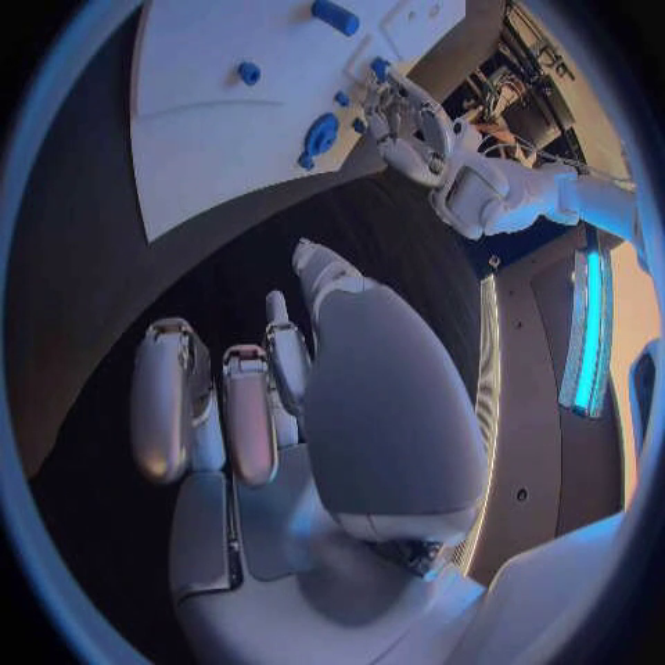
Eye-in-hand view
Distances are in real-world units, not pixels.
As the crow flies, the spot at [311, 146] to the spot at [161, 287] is 28 centimetres.
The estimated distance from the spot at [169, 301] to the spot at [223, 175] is 18 centimetres.
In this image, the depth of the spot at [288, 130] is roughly 18 centimetres.
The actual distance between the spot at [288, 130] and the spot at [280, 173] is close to 7 centimetres.
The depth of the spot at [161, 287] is 21 centimetres.
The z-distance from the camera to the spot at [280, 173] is 24 centimetres.
